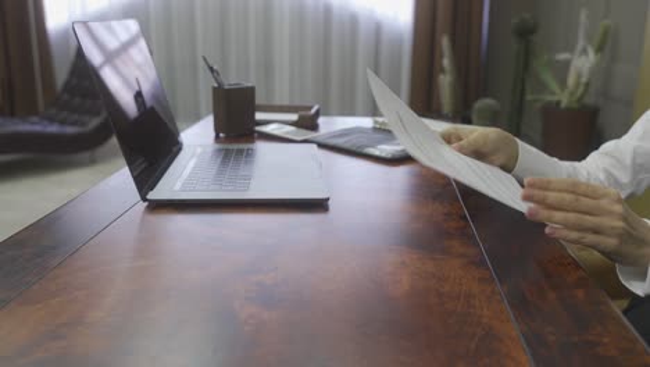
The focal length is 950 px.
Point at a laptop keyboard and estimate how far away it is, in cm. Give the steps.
Pixel: (221, 171)
Edge pixels: (181, 184), (253, 160)
Size in the image = √((253 − 181)² + (184 − 160)²) = 76 px
Actual size ≈ 11.2 cm
Distance = focal length × actual size / size in the image = 950 × 11.2 / 76 = 140.0 cm
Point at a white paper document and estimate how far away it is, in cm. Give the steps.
Pixel: (442, 150)
Edge pixels: (368, 81), (524, 210)
Size in the image = √((524 − 368)² + (210 − 81)²) = 202 px
Actual size ≈ 24.4 cm
Distance = focal length × actual size / size in the image = 950 × 24.4 / 202 = 114.8 cm
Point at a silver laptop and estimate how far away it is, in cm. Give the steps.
Pixel: (165, 145)
Edge pixels: (74, 28), (324, 200)
Size in the image = √((324 − 74)² + (200 − 28)²) = 303 px
Actual size ≈ 44.3 cm
Distance = focal length × actual size / size in the image = 950 × 44.3 / 303 = 138.9 cm
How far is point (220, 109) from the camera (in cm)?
170.5
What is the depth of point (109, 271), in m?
1.076
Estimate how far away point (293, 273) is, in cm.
107.1
